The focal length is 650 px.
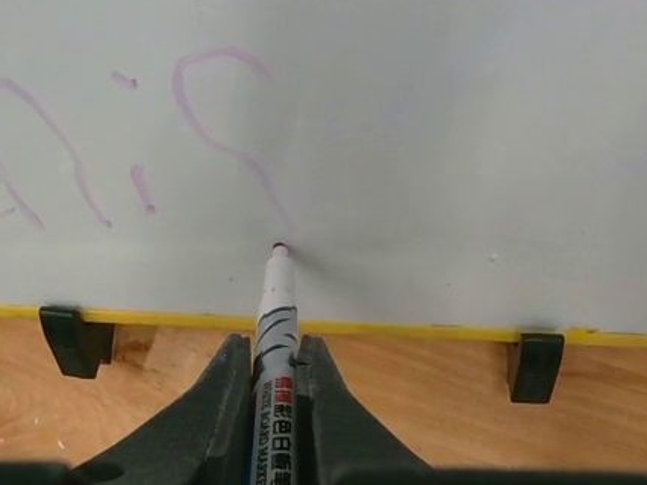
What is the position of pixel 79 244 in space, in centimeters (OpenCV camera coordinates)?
(-7.7, 0.1, 20.3)

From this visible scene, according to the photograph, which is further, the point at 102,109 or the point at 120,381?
the point at 120,381

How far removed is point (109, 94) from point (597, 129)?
121 millimetres

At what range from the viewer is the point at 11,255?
0.207 metres

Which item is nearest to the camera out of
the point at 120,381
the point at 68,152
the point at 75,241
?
the point at 68,152

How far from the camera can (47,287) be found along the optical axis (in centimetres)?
21.8

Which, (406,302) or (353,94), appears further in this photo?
(406,302)

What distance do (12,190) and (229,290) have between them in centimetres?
7.2

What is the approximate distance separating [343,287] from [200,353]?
75mm

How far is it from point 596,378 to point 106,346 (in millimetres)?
178

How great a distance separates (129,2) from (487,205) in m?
0.103

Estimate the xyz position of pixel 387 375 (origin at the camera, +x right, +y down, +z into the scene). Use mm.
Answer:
(23, 49, 240)

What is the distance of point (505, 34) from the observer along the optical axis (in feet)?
0.473

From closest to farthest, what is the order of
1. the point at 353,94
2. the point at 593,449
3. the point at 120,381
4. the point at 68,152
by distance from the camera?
the point at 353,94 < the point at 68,152 < the point at 593,449 < the point at 120,381

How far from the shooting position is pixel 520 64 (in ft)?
0.488

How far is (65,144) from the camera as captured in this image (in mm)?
177

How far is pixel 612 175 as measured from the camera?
16.6 cm

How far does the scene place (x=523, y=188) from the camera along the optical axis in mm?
172

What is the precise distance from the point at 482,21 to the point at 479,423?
5.79 inches

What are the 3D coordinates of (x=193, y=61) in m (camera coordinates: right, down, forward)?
(-0.031, -0.043, 0.157)

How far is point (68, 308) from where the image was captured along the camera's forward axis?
221 millimetres

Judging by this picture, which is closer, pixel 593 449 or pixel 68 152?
pixel 68 152

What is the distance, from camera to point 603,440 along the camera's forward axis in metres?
0.229
